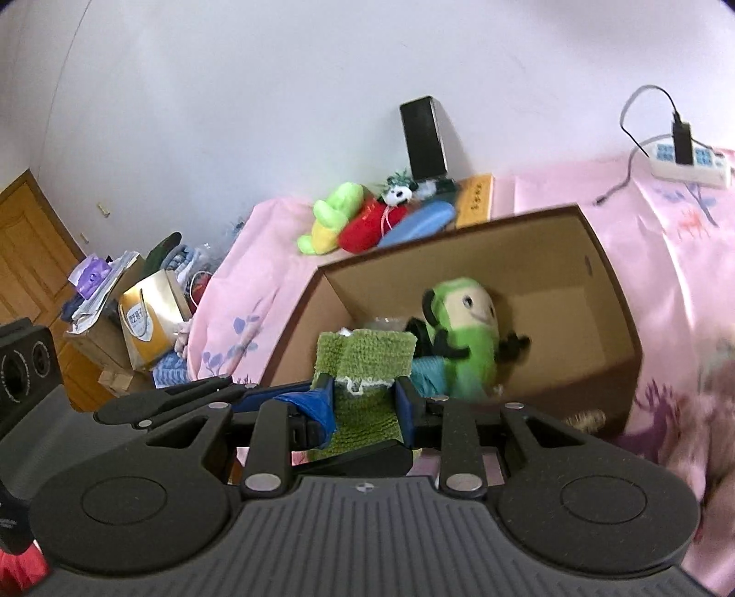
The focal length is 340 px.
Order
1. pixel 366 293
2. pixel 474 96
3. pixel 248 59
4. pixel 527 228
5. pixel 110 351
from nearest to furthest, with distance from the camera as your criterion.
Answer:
pixel 527 228, pixel 366 293, pixel 474 96, pixel 248 59, pixel 110 351

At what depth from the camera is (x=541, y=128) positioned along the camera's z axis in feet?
1.730

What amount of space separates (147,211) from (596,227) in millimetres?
1455

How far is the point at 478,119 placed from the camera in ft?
1.864

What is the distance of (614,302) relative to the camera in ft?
0.715

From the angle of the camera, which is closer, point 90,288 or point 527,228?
point 527,228

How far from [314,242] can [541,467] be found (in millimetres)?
684

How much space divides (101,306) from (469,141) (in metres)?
1.116

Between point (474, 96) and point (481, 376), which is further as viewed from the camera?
point (474, 96)

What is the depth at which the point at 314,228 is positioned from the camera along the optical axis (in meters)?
0.701

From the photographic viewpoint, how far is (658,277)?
0.289m

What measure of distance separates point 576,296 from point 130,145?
1362 mm

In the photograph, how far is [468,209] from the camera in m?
0.576

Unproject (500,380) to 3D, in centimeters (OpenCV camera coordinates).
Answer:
(13.5, 8.2, 31.9)

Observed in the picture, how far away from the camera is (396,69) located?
1.804ft

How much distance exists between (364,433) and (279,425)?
63mm

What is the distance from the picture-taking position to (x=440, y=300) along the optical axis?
33.9 cm

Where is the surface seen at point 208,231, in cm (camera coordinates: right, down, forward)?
(-55.2, -23.4, 109.3)

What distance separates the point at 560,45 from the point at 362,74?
0.389m

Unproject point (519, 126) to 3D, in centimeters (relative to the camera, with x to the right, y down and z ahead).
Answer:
(29.0, -32.8, 54.4)

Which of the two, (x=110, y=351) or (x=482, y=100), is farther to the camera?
(x=110, y=351)

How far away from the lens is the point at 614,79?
0.390 m

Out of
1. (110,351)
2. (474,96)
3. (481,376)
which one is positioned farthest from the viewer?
(110,351)
